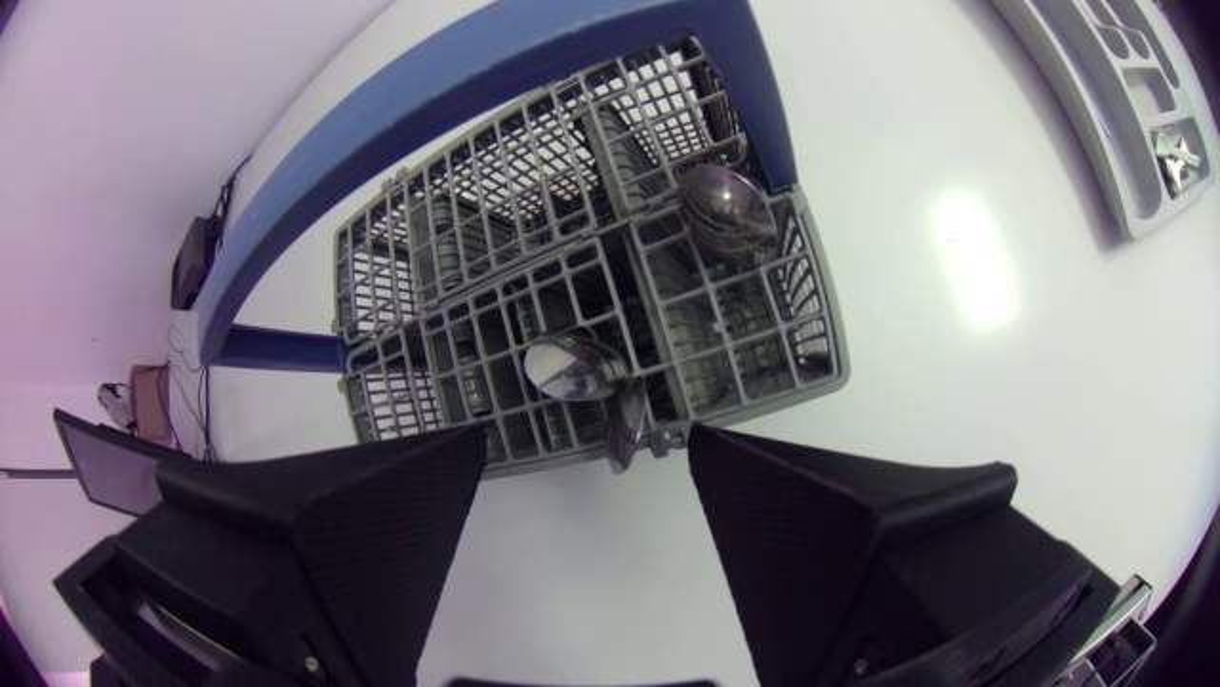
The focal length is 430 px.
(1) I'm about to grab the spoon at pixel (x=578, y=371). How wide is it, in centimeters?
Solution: ~1.9 centimeters
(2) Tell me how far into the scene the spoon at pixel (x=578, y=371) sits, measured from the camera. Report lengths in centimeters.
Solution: ~12.5 centimeters
